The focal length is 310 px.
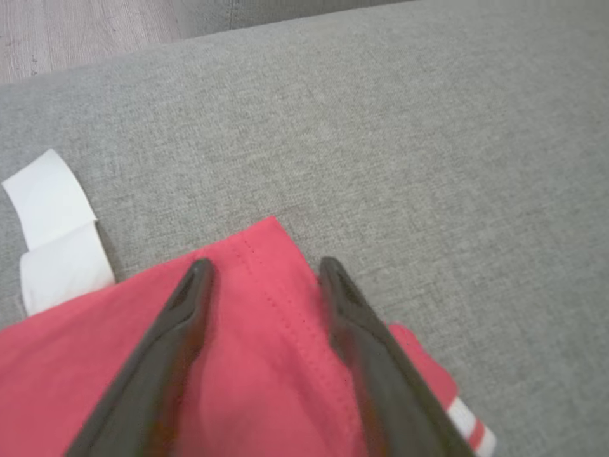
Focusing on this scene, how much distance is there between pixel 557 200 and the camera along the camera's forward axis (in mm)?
146

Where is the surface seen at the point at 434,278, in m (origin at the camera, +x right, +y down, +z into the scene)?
(0.049, 0.019, 0.124)

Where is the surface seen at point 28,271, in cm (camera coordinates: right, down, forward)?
(-10.4, 1.6, 10.3)

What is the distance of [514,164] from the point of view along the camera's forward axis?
0.148 meters

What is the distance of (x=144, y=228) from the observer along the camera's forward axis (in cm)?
11.5

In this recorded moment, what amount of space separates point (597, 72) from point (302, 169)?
0.176m

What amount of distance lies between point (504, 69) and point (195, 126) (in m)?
0.157

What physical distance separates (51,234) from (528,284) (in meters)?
0.189

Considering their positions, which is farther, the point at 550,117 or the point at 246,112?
the point at 550,117

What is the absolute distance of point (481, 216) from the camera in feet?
0.448

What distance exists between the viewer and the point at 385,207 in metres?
0.131

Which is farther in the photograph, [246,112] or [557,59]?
[557,59]

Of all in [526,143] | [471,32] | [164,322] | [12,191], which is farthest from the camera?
[471,32]

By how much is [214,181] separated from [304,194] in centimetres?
3.7

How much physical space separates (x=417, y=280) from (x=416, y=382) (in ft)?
0.201

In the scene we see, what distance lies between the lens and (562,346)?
4.86 inches

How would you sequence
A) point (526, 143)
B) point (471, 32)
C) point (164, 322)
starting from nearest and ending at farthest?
point (164, 322) < point (526, 143) < point (471, 32)

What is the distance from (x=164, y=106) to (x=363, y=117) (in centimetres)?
9.0

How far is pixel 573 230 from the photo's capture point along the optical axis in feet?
0.464

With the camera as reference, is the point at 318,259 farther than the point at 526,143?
No

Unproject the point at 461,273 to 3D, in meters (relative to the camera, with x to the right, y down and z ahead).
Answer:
(0.060, 0.018, 0.127)

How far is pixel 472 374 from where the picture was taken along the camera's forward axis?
4.49 inches

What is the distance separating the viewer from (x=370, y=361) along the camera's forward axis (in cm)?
7.1
